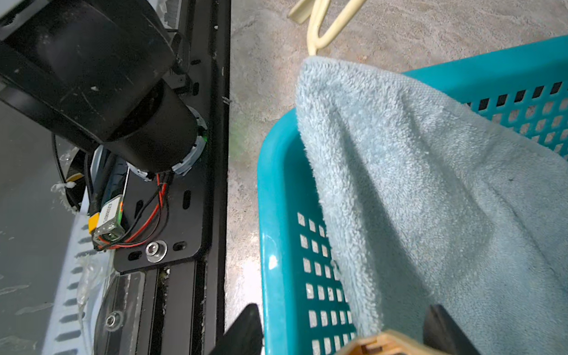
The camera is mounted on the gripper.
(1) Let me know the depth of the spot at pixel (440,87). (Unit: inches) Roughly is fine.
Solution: About 6 inches from the camera.
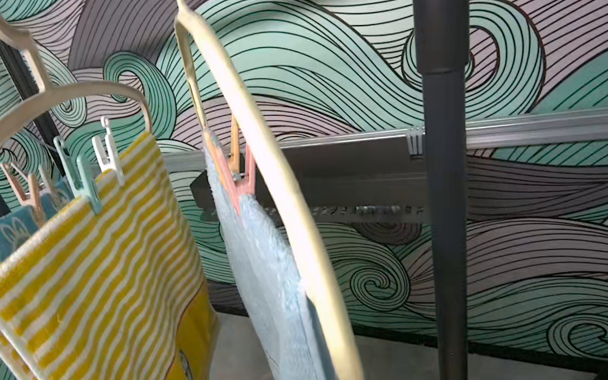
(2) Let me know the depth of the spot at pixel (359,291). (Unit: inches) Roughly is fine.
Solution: About 31 inches from the camera.
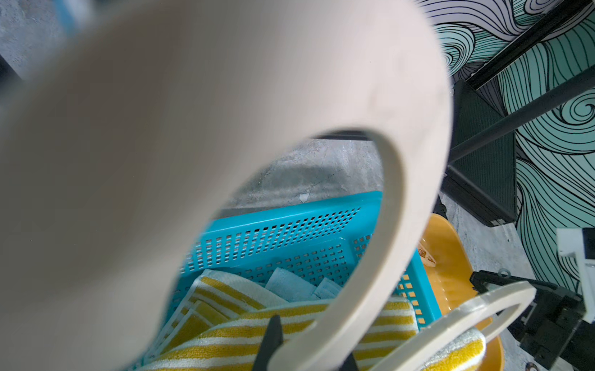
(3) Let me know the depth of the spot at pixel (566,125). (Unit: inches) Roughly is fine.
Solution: About 22 inches from the camera.
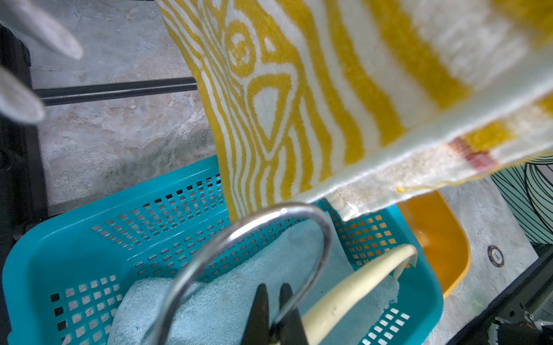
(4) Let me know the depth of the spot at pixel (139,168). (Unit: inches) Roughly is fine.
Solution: About 11 inches from the camera.
